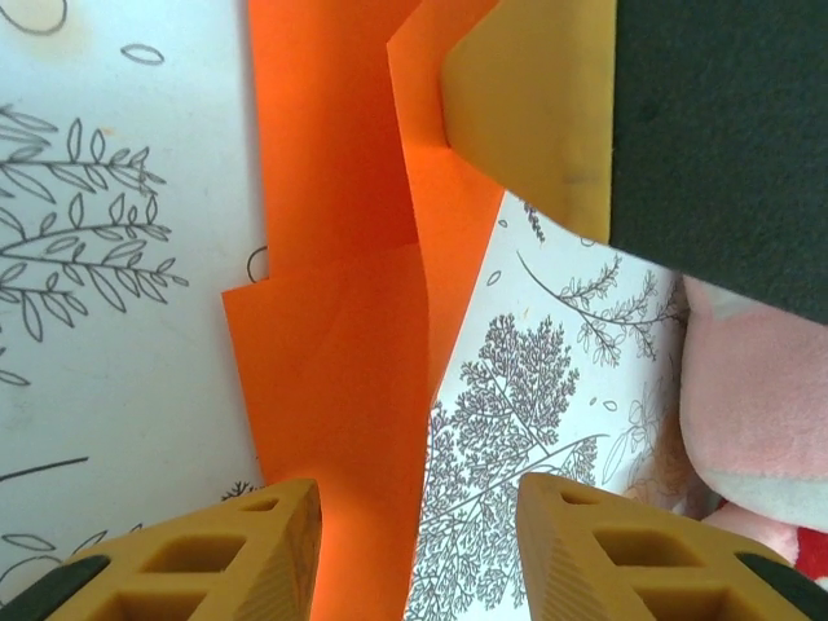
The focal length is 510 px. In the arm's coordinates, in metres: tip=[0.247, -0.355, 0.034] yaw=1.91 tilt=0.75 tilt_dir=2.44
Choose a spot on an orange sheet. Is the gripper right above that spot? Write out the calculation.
Orange sheet: pixel (343, 339)
Where the gripper would land: (366, 471)
Error right in the image ≈ -0.003 m
Error up in the image ≈ 0.029 m
Image right, in the arm's axes = (cos(yaw), sin(yaw)) = (cos(1.91), sin(1.91)) = (-0.333, 0.943)
Image up, in the arm's axes = (-sin(yaw), cos(yaw)) = (-0.943, -0.333)
Move = error right × image right + error up × image up = -0.003 × (-0.333, 0.943) + 0.029 × (-0.943, -0.333) = (-0.026, -0.012) m
Target = tip + move = (0.247, -0.355) + (-0.026, -0.012) = (0.221, -0.367) m
Distance to move = √((-0.026)² + (-0.012)²) = 0.029 m
Lined up (within 0.02 m)? 0.029 ≥ 0.02, so no
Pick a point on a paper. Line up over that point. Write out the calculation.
Paper: pixel (127, 406)
Where the gripper would land: (366, 471)
Error right in the image ≈ -0.042 m
Error up in the image ≈ 0.021 m
Image right, in the arm's axes = (cos(yaw), sin(yaw)) = (cos(1.91), sin(1.91)) = (-0.333, 0.943)
Image up, in the arm's axes = (-sin(yaw), cos(yaw)) = (-0.943, -0.333)
Move = error right × image right + error up × image up = -0.042 × (-0.333, 0.943) + 0.021 × (-0.943, -0.333) = (-0.006, -0.047) m
Target = tip + move = (0.247, -0.355) + (-0.006, -0.047) = (0.241, -0.402) m
Distance to move = √((-0.006)² + (-0.047)²) = 0.047 m
Lined up before moving (within 0.02 m)? 0.047 ≥ 0.02, so no
